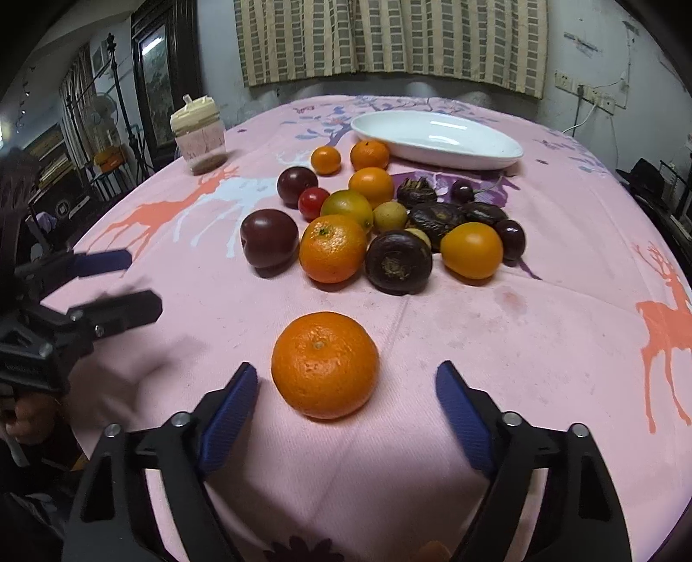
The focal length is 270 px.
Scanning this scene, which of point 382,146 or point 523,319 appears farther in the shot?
point 382,146

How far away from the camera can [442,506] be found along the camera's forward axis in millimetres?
75

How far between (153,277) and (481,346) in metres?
0.253

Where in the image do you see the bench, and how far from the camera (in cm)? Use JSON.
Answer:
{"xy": [540, 346], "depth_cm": 12.2}

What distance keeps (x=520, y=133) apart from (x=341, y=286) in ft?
2.001

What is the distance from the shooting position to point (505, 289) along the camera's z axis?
5.99 inches

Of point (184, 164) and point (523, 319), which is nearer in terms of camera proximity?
point (523, 319)

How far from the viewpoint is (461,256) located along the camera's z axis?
0.152 meters

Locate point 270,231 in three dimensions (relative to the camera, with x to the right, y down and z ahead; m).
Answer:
(-0.049, -0.041, 0.162)

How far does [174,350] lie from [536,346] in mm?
215

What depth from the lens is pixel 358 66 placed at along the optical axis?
0.811 metres

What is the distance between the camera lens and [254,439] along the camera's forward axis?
0.101m

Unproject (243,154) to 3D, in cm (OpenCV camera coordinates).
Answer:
(-17.3, -23.2, 37.4)

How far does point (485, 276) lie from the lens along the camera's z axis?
152 mm

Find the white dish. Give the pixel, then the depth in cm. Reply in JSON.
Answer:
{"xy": [436, 137], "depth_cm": 35.9}

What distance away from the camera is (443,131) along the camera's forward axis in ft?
1.235

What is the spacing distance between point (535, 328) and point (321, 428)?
0.132 metres

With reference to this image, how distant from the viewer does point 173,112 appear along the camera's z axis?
107.7 cm

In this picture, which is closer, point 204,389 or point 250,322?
point 204,389
